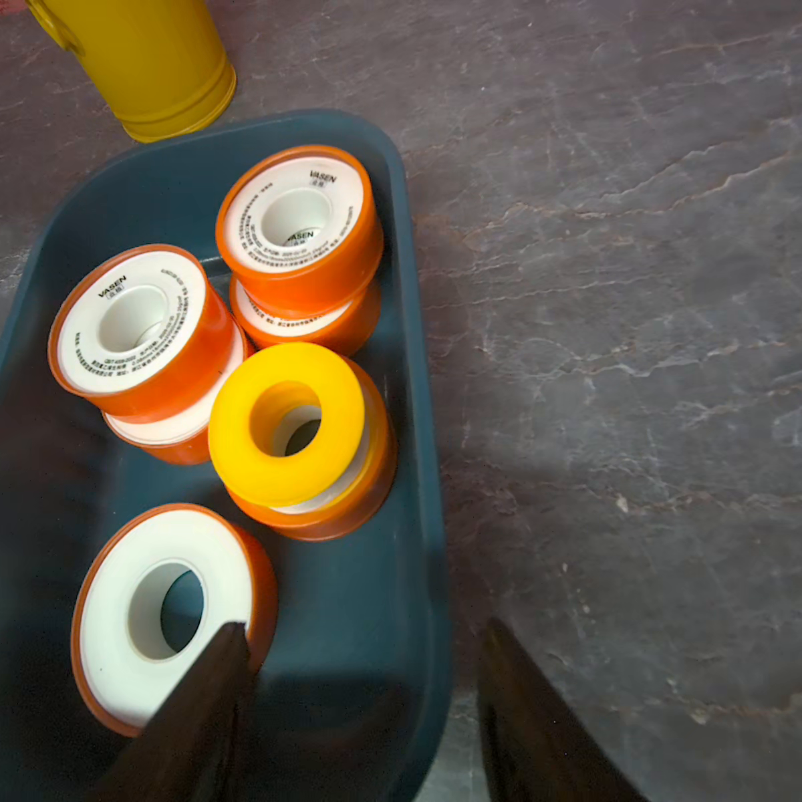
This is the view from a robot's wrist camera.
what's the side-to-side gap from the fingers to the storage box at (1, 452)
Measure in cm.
Left: 13.3 cm

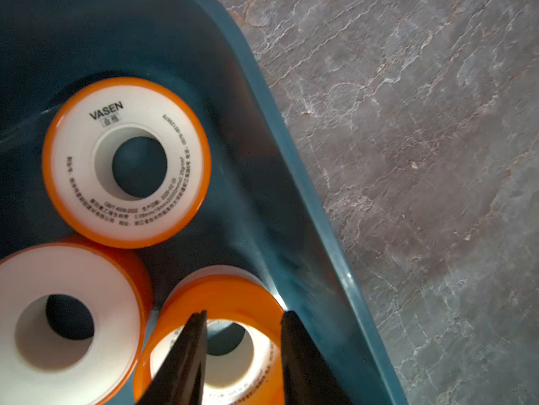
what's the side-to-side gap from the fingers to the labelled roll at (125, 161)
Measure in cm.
Left: 6.1 cm

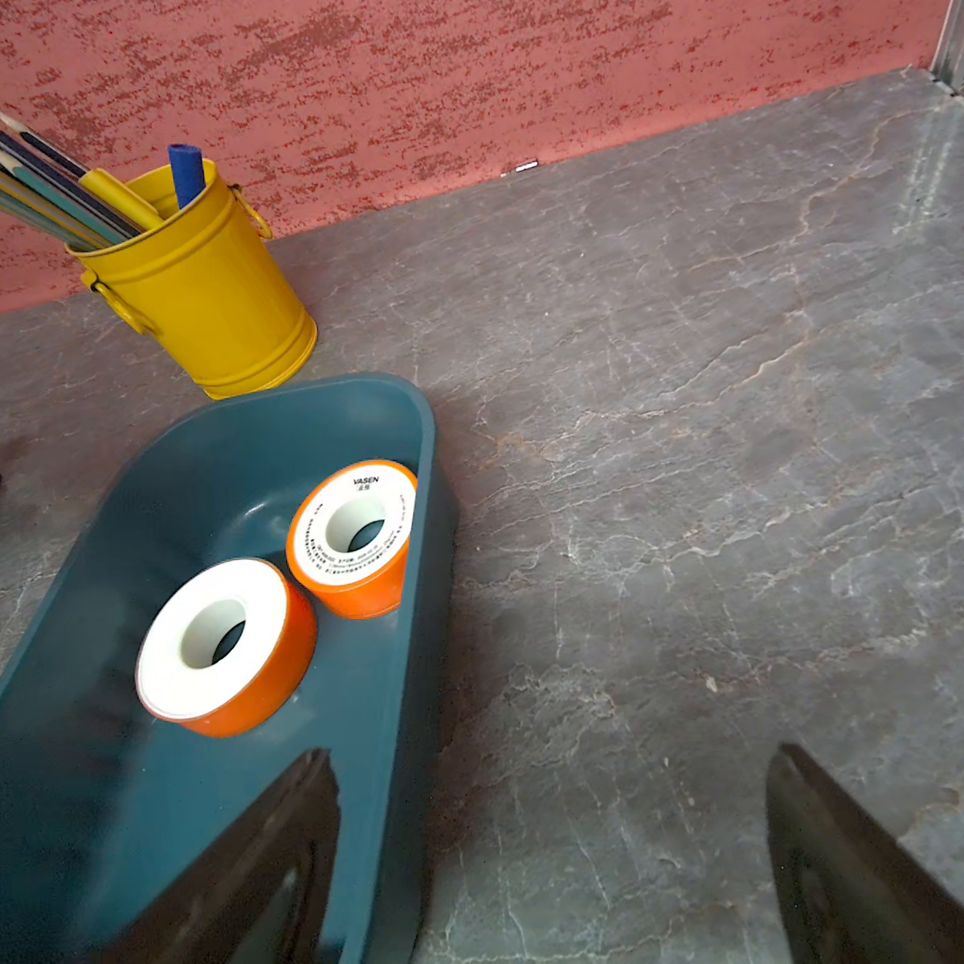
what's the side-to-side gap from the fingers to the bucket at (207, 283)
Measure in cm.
Left: 20.5 cm

